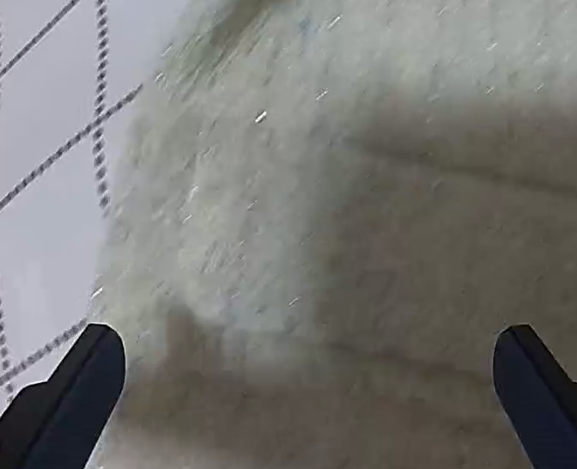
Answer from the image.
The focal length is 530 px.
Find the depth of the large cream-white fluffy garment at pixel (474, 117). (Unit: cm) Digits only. 13.2
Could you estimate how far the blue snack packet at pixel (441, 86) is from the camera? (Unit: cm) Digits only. Blue snack packet not visible.
